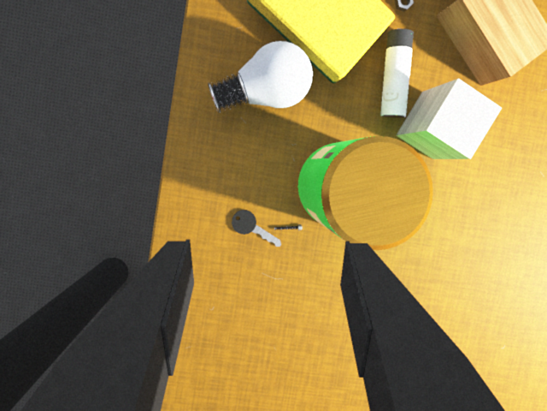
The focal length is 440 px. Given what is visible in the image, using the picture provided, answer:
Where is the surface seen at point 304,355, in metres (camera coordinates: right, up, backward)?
(0.029, -0.138, -0.400)

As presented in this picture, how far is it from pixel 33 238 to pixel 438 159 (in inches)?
47.82

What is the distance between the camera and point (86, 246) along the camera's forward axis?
1.276 metres

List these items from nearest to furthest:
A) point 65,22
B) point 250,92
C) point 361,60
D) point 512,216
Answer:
point 250,92 < point 361,60 < point 512,216 < point 65,22

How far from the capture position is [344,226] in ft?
0.913

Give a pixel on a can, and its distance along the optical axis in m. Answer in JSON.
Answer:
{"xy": [367, 190], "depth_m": 0.277}

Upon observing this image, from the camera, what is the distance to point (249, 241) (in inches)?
15.16

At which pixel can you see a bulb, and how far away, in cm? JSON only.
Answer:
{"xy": [267, 79], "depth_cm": 32.7}

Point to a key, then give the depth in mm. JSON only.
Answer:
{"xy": [251, 226], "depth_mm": 381}

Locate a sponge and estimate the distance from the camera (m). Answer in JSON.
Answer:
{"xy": [327, 29], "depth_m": 0.342}

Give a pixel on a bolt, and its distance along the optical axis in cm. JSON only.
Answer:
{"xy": [289, 228], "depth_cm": 38.4}

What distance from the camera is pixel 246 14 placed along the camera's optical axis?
36.6 centimetres

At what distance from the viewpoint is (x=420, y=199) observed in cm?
28.1

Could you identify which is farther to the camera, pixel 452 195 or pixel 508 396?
pixel 508 396

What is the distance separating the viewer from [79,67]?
48.25 inches

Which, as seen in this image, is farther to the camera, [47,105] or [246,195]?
[47,105]

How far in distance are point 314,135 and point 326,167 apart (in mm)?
104

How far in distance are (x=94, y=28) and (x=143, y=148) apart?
13.91 inches

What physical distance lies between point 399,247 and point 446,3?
0.711 feet

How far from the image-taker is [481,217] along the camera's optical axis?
1.322 ft

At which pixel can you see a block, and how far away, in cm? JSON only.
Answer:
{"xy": [449, 121], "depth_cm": 32.7}

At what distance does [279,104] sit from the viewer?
34.3cm

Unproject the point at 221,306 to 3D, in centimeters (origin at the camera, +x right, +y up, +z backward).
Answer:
(-4.6, -9.0, -38.9)
